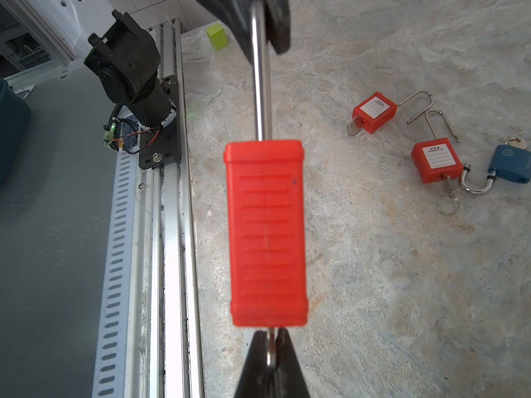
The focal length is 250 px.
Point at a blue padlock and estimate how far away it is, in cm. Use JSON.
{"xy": [511, 162], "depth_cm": 28.8}
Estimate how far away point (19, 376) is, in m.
0.314
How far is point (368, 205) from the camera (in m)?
0.317
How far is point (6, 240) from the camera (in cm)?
41.7
